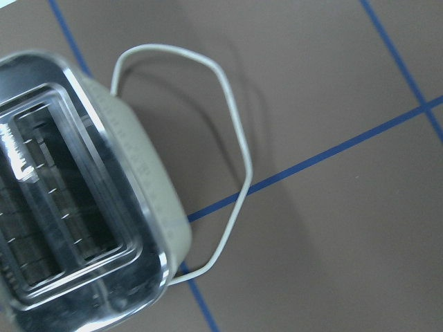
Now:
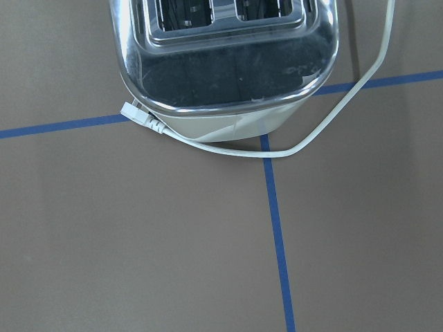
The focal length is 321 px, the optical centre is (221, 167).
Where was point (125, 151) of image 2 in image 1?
hidden
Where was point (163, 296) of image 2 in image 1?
out of view
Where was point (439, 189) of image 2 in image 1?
[394, 225]
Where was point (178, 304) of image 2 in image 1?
out of view
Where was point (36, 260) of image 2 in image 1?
out of view
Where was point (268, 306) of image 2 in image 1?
out of view
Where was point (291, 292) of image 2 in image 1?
out of view
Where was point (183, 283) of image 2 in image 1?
out of view
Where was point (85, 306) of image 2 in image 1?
out of view
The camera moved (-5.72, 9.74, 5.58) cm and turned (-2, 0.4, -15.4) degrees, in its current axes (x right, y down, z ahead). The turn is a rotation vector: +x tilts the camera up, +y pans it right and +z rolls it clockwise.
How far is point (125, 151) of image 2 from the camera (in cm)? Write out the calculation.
Match in image 1: hidden, so can't triangulate
Depth ≈ 39.5 cm
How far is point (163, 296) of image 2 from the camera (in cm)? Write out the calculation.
Match in image 1: out of view, so can't triangulate
Depth ≈ 38.8 cm
